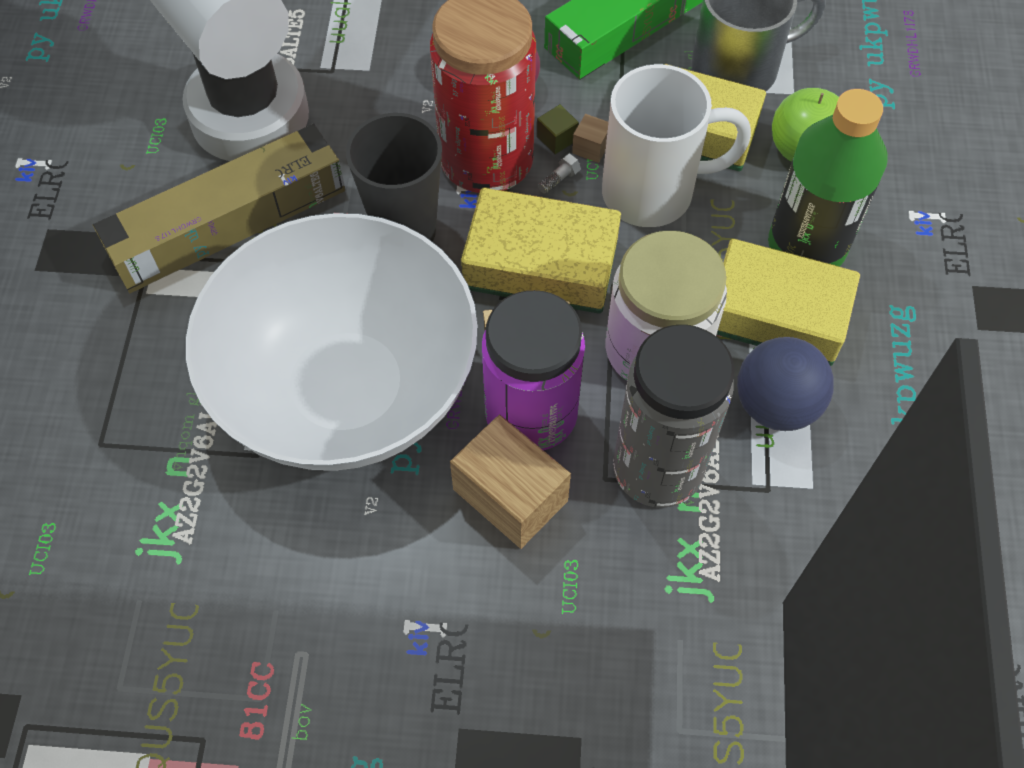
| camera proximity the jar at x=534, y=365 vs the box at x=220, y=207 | The jar. |
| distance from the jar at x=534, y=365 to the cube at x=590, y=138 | 279 mm. |
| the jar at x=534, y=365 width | 63 mm. |
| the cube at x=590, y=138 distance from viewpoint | 936 mm. |
